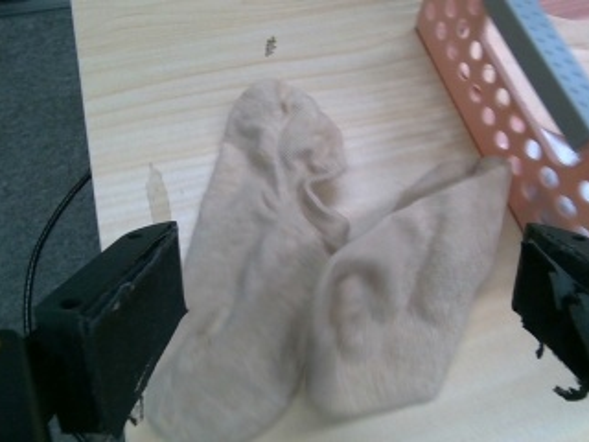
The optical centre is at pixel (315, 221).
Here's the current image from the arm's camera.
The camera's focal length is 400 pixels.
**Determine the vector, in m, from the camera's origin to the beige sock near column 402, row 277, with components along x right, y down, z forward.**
(0.044, 0.028, 0.200)

